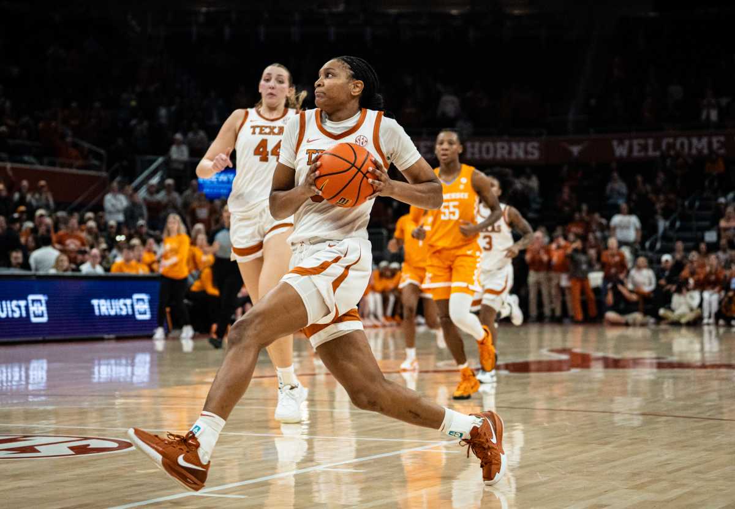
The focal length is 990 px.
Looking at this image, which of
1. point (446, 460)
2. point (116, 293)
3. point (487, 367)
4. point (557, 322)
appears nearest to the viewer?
point (446, 460)

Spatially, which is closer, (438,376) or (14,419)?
(14,419)

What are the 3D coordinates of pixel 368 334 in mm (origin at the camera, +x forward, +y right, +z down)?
(18062, 17, 1461)

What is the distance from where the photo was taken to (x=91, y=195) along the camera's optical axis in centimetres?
2347

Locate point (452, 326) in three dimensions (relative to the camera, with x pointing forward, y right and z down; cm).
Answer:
(873, 75, 64)

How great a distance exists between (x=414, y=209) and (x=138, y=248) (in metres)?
8.47

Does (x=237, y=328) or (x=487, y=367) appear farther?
(x=487, y=367)

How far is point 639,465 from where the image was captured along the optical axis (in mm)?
5070

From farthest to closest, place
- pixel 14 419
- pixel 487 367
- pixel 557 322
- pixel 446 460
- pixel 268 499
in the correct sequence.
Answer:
pixel 557 322 → pixel 487 367 → pixel 14 419 → pixel 446 460 → pixel 268 499

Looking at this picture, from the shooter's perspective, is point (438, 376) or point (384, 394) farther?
point (438, 376)

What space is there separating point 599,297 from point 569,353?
10.7 metres

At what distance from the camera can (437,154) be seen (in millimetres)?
8859

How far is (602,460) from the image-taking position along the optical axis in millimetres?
5215

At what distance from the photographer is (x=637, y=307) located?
22297mm

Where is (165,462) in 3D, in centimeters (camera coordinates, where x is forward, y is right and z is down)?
(395, -80, 83)

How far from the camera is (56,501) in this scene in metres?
4.16

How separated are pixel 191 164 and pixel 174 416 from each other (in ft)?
59.5

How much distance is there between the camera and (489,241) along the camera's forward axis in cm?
1102

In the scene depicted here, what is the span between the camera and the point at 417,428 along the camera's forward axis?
21.3 ft

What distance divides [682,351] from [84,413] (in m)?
8.84

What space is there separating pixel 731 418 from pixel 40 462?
15.0 ft

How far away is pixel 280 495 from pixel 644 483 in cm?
168

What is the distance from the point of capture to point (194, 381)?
31.3 ft
